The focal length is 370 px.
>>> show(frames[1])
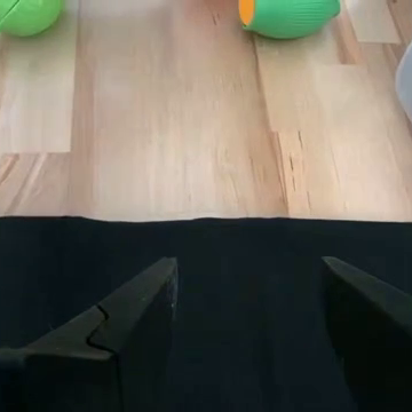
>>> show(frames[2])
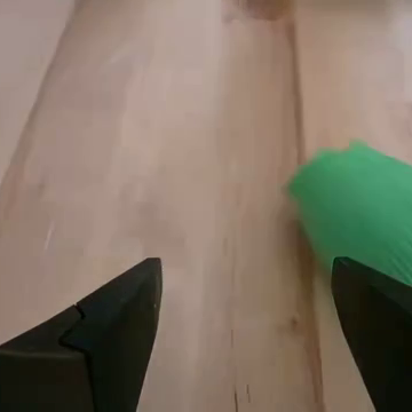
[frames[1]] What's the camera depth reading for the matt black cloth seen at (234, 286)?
21.2 cm
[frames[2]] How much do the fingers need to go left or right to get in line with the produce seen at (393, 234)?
4.9 cm to the right
